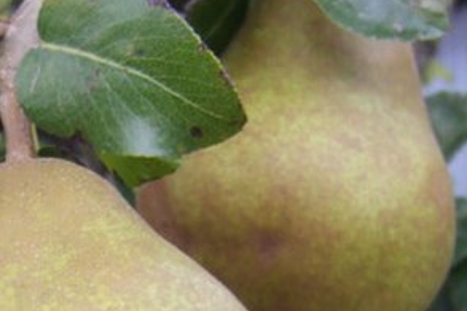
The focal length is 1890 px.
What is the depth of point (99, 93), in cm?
36.1
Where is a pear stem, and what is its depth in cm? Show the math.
Position in the image: (16, 128)
Edge pixels: (5, 88), (23, 158)
Apparent size = √((23 − 5)² + (158 − 88)²) = 72 px
Physical size ≈ 1.4 cm
Distance from the camera = focal length × physical size / apparent size = 1890 × 1.4 / 72 = 36.8 cm
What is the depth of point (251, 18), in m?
0.42
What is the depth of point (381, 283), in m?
0.39
